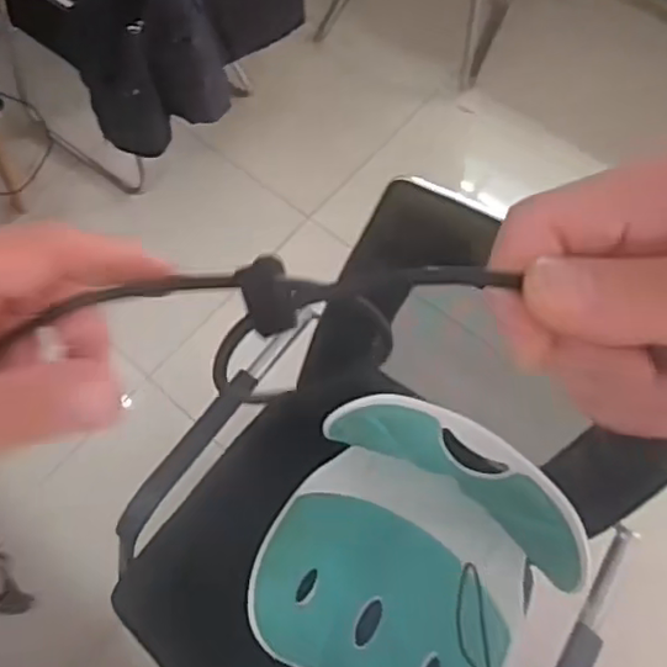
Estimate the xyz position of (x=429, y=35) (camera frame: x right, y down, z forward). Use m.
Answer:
(0.249, -0.830, 1.919)

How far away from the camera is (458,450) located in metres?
0.95

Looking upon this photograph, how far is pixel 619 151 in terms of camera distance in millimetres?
2441

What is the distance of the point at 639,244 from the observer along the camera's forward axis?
0.22 meters

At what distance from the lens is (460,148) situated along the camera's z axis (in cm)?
209.1

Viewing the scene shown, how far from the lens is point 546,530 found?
96.6 centimetres

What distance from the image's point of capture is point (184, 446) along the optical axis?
98.2 centimetres

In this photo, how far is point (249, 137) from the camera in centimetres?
197.6

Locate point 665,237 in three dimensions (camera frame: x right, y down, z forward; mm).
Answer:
(86, -30, 215)

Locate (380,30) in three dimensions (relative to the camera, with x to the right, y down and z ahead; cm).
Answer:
(12.1, -86.6, 194.5)

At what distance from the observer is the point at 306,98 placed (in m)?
1.99

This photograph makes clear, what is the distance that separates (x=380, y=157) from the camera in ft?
6.64
